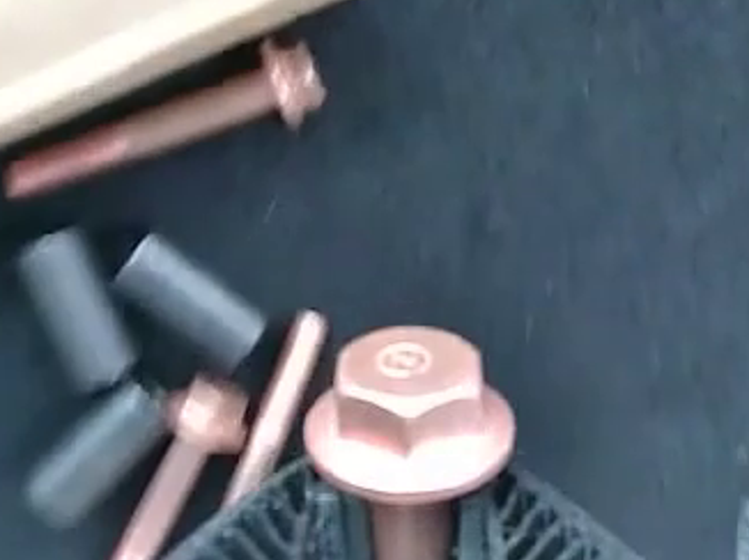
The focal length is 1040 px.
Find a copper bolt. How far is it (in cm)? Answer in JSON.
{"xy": [283, 86], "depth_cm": 23.9}
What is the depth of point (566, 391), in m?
0.273
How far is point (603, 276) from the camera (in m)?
0.270
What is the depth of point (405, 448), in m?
0.120
